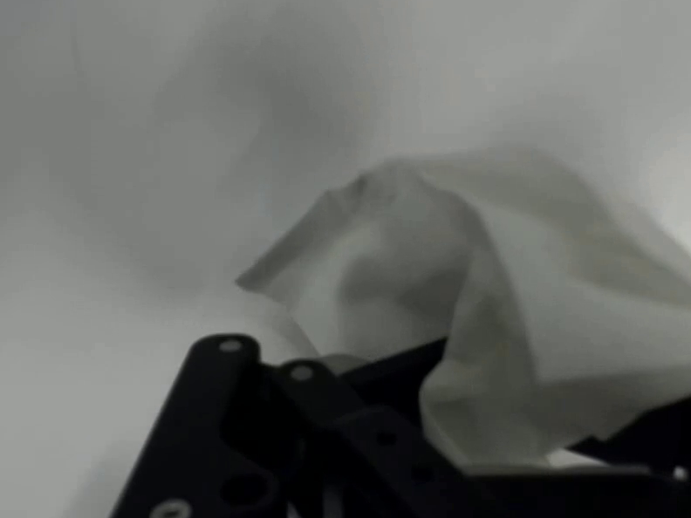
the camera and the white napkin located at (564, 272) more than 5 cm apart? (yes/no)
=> Yes.
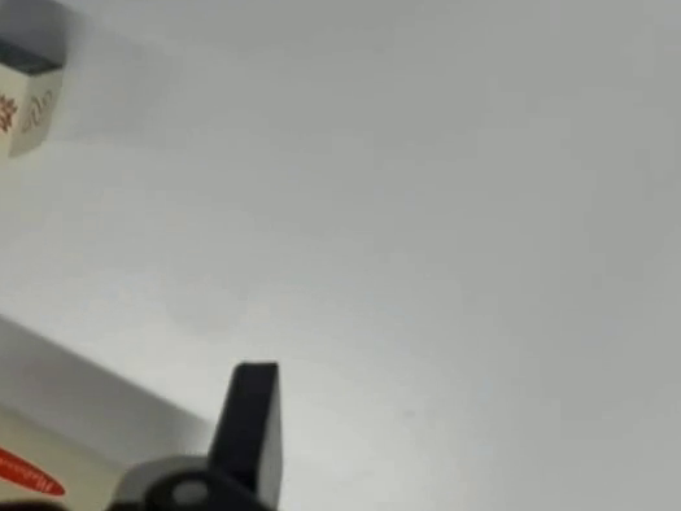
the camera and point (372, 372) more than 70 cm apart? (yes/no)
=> No.
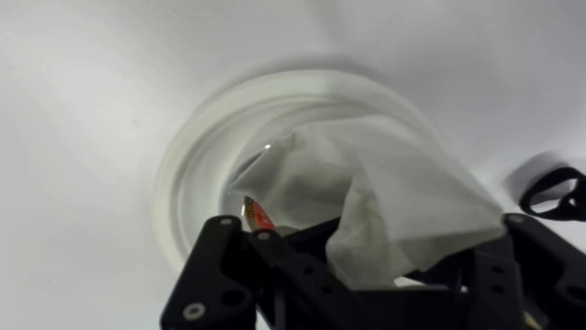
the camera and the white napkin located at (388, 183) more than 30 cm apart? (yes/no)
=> No.
